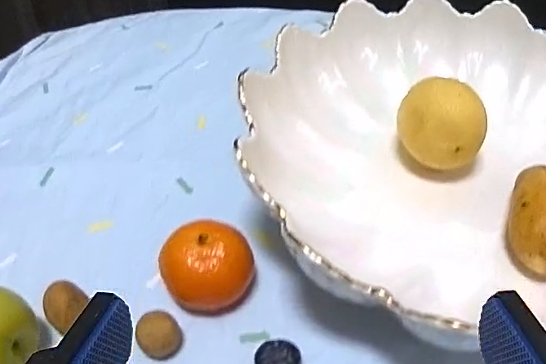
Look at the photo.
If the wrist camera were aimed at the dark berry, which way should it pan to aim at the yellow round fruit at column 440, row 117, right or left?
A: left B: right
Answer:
B
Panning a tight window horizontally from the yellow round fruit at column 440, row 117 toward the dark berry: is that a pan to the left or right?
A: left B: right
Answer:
A
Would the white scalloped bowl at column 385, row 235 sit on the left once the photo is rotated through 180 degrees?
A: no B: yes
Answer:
B
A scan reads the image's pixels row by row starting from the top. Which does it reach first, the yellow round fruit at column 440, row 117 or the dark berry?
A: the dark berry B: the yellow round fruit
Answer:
B
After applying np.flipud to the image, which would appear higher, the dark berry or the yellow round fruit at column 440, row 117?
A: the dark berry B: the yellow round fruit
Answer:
A
